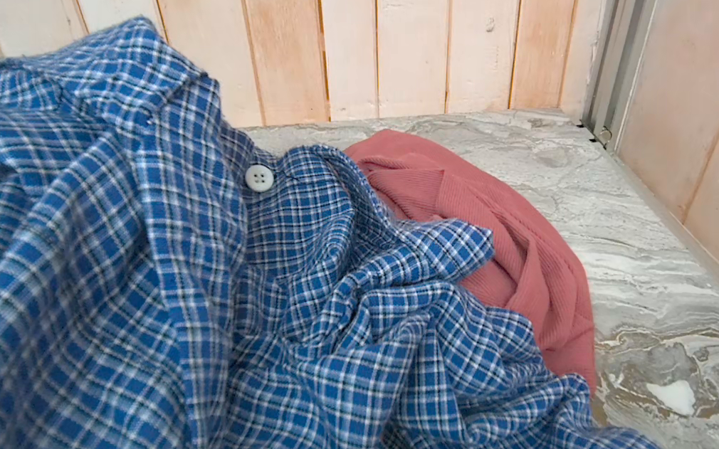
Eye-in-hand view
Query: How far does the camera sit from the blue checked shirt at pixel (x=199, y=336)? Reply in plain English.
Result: The z-distance from the camera to the blue checked shirt at pixel (x=199, y=336) is 0.135 m.
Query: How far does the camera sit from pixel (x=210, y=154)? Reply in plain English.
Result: The z-distance from the camera to pixel (x=210, y=154) is 0.157 m.
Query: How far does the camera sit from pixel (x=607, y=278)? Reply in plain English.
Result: The z-distance from the camera to pixel (x=607, y=278) is 0.280 m.
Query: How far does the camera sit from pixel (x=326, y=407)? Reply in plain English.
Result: The z-distance from the camera to pixel (x=326, y=407) is 0.143 m.
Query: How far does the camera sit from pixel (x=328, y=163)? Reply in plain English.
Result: The z-distance from the camera to pixel (x=328, y=163) is 0.232 m.
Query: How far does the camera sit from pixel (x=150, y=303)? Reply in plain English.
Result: The z-distance from the camera to pixel (x=150, y=303) is 0.139 m.
